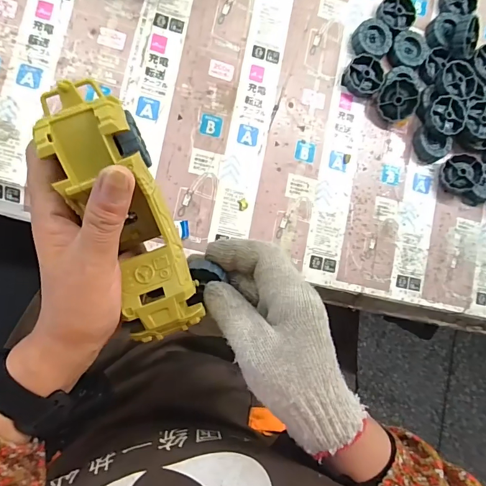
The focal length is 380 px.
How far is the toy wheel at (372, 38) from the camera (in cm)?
39.1
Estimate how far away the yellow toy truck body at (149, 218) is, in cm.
25.4
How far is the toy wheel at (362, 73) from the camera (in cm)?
38.9
